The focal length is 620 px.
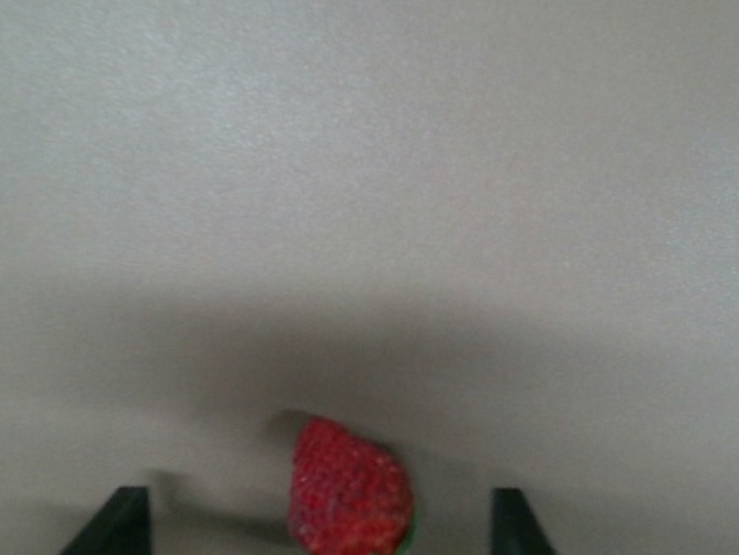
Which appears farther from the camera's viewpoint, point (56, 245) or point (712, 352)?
point (712, 352)

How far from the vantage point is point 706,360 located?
0.567 feet

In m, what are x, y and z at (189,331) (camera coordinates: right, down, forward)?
(-0.046, 0.014, 0.157)

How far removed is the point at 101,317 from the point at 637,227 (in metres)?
0.142

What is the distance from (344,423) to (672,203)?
10.6 centimetres

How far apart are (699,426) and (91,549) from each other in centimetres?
15.7

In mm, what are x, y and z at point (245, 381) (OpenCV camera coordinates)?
(-32, 27, 160)

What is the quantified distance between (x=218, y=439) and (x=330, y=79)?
0.096m

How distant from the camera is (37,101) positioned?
0.483ft

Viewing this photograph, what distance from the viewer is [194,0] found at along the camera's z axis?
0.149 metres

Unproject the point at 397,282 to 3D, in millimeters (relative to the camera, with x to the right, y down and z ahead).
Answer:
(7, 1, 161)

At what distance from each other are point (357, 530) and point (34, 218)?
0.107m

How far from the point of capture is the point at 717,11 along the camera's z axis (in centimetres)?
16.3

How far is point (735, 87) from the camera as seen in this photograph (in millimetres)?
166

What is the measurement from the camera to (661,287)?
16.9 cm

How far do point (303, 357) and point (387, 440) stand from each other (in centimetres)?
3.2

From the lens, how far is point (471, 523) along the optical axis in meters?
0.170

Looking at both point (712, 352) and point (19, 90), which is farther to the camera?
point (712, 352)

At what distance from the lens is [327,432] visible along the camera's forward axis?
154 millimetres

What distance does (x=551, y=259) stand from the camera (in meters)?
0.165
